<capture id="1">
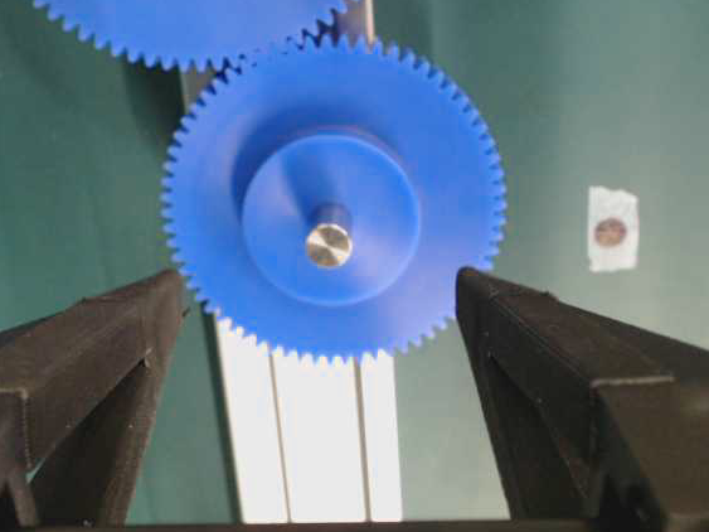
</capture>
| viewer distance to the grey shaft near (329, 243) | 20.5 cm. |
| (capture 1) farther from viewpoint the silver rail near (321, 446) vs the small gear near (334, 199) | The silver rail. |
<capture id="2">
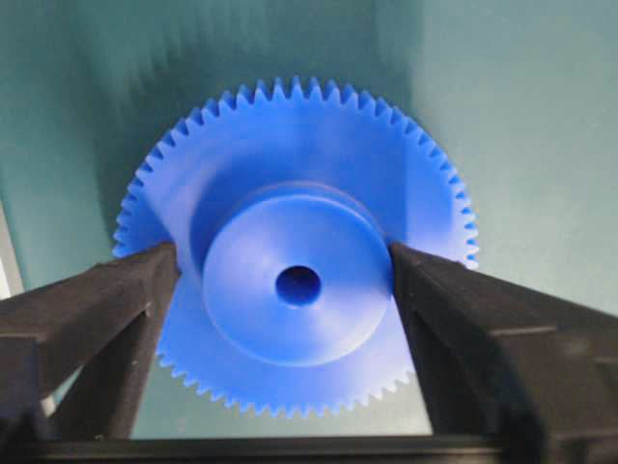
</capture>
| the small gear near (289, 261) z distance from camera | 15.9 cm. |
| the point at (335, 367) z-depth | 18.0 cm. |
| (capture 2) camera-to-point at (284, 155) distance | 16.0 cm. |
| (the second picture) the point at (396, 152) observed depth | 16.1 cm. |
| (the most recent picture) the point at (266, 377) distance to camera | 18.1 cm. |
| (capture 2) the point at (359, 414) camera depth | 21.6 cm. |
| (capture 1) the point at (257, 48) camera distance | 22.2 cm. |
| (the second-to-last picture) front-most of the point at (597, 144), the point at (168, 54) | The point at (168, 54). |
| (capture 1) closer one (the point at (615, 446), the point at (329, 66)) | The point at (615, 446). |
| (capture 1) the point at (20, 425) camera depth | 9.9 cm. |
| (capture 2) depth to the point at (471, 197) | 18.4 cm. |
